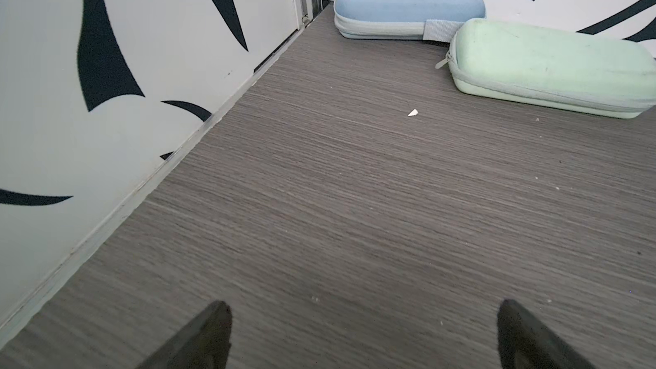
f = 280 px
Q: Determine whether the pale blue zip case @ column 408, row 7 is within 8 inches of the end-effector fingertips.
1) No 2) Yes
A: 1)
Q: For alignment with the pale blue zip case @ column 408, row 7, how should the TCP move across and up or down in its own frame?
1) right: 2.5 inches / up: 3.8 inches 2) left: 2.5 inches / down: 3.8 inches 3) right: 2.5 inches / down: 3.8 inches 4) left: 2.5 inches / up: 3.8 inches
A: 1)
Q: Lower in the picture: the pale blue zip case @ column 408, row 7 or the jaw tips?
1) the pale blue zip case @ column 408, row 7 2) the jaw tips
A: 2)
